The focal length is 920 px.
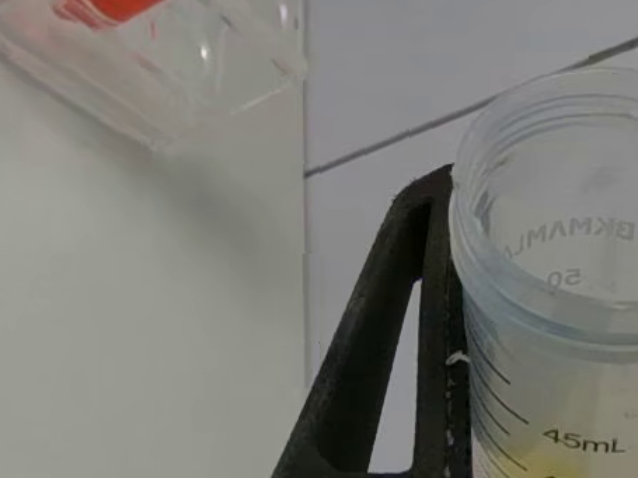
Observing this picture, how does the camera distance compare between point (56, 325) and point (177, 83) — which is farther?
point (177, 83)

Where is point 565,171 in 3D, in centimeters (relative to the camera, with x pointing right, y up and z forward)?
(3.1, 0.8, 11.0)

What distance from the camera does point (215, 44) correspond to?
14.30 inches

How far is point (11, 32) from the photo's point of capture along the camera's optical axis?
0.32 metres

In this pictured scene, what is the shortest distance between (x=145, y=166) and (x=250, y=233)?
62 mm

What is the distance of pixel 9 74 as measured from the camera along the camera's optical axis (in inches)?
12.89

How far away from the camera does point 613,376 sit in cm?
9.0

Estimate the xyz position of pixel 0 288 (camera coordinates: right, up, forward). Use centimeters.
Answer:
(-9.3, -1.5, 29.9)

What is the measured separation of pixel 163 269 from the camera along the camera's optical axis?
14.28 inches

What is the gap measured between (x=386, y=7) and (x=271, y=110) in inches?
3.24

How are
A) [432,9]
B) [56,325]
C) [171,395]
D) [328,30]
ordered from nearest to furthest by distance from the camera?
[56,325], [171,395], [432,9], [328,30]

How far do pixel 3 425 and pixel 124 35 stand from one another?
0.13m

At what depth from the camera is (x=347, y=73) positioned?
474mm

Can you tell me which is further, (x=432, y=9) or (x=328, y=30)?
(x=328, y=30)

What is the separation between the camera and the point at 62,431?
11.73 inches

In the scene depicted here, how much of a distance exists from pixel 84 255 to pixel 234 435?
0.293 ft

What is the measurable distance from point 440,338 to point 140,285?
26.3cm

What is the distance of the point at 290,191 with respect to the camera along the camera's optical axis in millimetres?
452

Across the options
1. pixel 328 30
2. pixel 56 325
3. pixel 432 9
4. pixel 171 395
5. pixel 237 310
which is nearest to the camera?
pixel 56 325

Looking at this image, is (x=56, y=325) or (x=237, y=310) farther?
(x=237, y=310)

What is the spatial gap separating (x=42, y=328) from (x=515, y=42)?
23.6 cm

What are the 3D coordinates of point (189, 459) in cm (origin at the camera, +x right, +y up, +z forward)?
(-4.4, -7.8, 33.8)

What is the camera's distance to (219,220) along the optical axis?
401 millimetres
